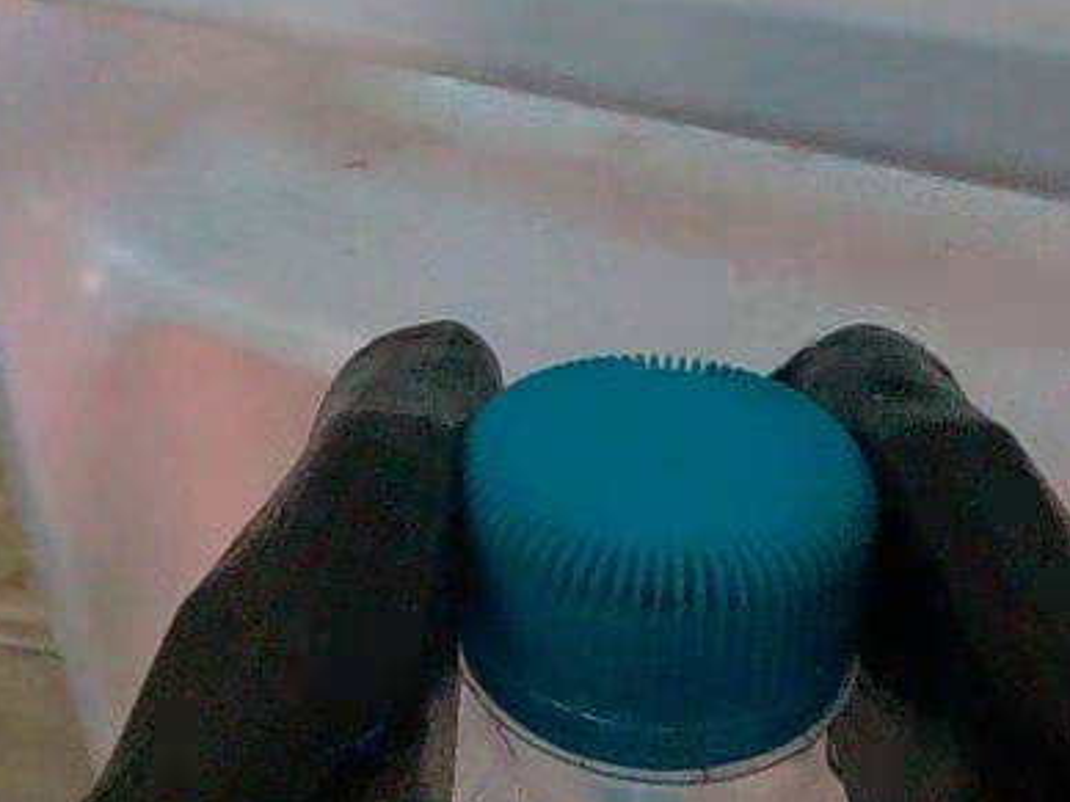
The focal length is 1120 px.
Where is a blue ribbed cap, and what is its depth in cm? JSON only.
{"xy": [671, 516], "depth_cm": 6.9}
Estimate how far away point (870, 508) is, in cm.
7.1
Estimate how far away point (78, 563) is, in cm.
18.2
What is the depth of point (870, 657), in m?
0.07
